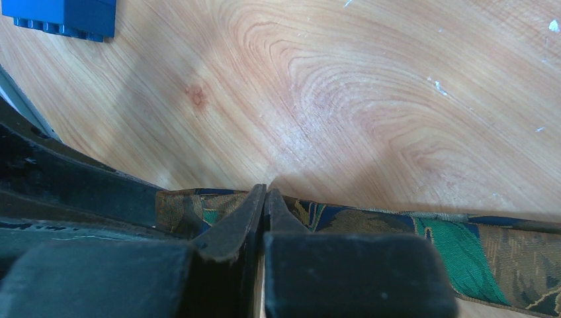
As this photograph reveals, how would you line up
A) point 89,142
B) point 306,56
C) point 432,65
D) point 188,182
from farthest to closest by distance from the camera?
point 89,142
point 188,182
point 306,56
point 432,65

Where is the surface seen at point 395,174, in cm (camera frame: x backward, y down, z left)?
(-12.9, 0.8, -5.4)

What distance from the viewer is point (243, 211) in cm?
10.5

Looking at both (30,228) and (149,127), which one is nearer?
(30,228)

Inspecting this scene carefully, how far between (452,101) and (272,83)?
8.2cm

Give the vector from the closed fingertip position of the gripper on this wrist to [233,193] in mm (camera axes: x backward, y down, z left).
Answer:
(-6, 2, 18)

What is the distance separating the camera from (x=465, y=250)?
111 mm

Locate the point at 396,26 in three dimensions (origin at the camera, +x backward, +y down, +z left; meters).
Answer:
(-0.121, -0.056, -0.051)

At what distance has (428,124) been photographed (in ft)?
0.398

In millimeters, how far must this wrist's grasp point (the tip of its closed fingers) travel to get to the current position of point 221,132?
45

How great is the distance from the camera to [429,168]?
123 millimetres

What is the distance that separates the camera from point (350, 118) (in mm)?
134

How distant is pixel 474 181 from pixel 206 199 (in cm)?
12.4

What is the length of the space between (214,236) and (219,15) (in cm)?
12.6

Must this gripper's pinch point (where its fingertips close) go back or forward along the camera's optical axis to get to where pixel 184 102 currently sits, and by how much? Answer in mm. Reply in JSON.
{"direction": "forward", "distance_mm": 23}

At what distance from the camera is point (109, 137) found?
205mm

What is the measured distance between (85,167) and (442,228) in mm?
166

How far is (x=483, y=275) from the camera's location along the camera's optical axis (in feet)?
0.355

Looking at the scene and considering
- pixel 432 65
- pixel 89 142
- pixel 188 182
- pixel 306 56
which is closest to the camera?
pixel 432 65

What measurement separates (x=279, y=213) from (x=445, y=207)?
0.075m

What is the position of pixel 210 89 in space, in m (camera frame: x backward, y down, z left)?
(-0.164, -0.039, 0.039)

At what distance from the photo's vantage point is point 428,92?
0.120 m

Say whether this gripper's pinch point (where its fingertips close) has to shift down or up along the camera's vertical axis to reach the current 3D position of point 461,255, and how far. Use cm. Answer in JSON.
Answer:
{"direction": "down", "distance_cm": 2.1}

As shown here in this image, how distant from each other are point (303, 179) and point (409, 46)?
0.254ft

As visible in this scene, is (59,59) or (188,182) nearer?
(188,182)

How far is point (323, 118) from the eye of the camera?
139 millimetres

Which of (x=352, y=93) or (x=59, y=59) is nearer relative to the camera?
(x=352, y=93)
